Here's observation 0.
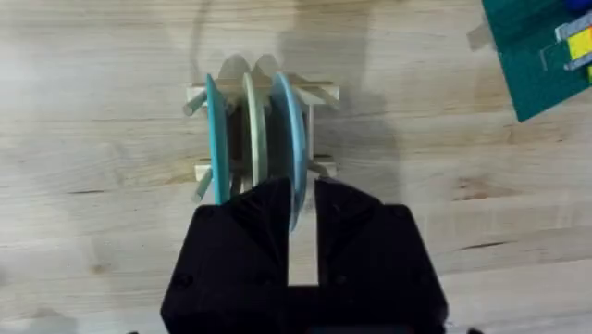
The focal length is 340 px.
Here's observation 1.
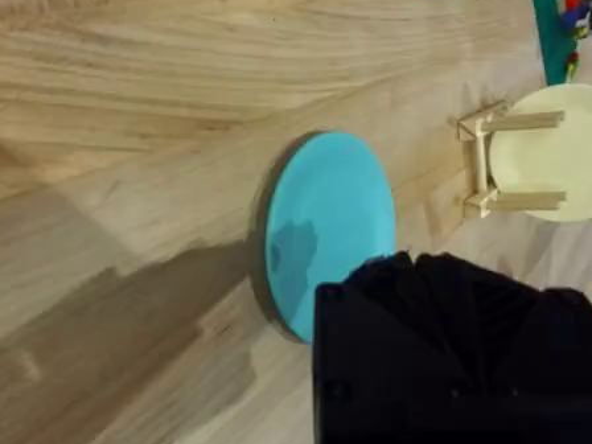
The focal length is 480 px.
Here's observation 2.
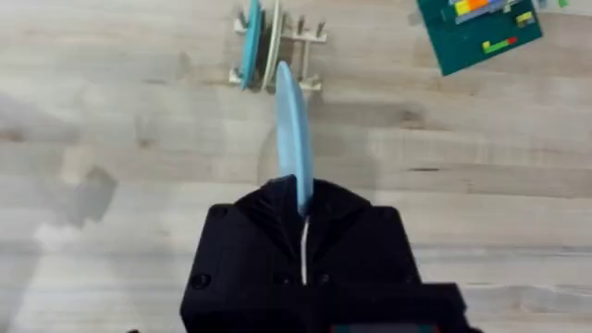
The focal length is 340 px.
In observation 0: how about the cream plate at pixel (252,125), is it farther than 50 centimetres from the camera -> no
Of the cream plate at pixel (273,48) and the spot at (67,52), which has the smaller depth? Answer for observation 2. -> cream plate at pixel (273,48)
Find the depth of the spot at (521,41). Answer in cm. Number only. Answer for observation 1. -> 50.9
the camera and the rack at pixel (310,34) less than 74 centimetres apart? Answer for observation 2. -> yes
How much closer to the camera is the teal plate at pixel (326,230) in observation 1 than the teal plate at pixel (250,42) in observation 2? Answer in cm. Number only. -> 11.9
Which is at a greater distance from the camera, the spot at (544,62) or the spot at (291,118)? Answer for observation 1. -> spot at (544,62)
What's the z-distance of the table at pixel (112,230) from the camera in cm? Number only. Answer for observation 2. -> 47.7
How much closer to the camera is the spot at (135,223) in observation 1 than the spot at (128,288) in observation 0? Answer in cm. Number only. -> 17.5
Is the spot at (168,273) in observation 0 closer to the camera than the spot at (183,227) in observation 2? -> yes
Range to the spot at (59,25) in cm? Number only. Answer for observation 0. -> 26.5
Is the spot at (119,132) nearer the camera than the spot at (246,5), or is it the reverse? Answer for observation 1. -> spot at (119,132)
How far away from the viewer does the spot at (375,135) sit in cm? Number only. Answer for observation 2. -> 49.2
